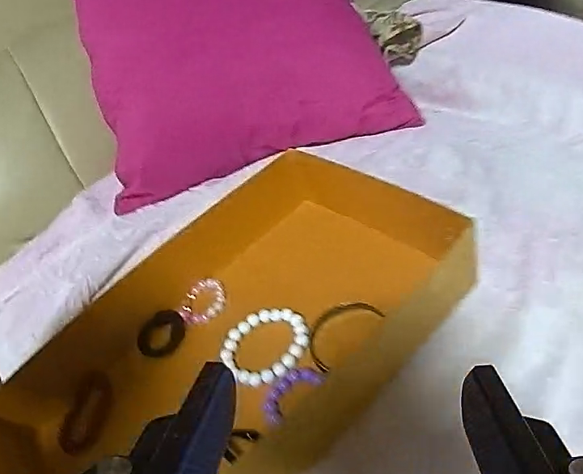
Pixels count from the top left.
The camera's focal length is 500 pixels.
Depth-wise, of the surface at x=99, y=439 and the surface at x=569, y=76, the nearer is the surface at x=99, y=439.
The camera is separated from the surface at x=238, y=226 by 43 cm.
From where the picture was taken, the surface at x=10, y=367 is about 46 cm away.
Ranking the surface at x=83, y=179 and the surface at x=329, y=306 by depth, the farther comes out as the surface at x=83, y=179.
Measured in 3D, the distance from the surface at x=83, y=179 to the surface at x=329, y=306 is 41 cm.
